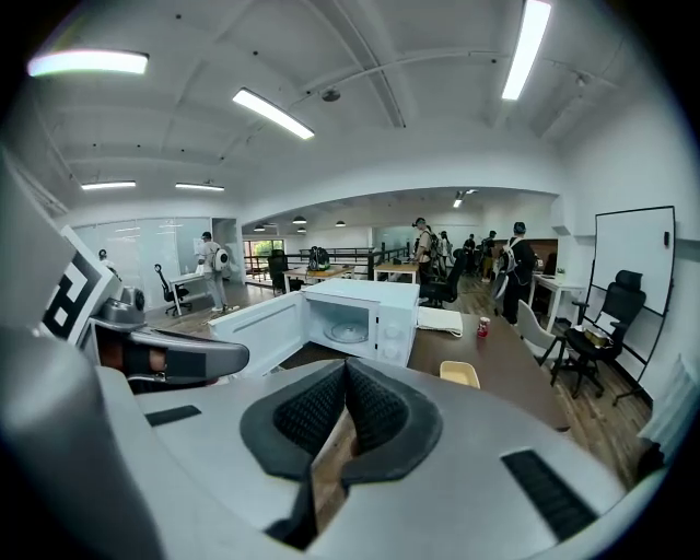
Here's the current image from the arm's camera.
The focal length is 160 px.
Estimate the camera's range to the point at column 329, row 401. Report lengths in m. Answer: ~0.08 metres.
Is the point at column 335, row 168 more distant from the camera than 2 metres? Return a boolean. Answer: True
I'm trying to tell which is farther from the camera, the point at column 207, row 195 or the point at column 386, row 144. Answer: The point at column 207, row 195.
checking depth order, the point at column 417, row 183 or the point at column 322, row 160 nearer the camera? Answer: The point at column 417, row 183.
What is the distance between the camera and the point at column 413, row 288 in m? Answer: ~0.64 metres.
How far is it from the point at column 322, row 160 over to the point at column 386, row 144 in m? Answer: ~1.43 metres.
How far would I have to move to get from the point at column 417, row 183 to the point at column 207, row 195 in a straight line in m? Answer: ~5.43 metres.
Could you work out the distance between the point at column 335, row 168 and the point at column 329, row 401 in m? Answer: ~3.81 metres.
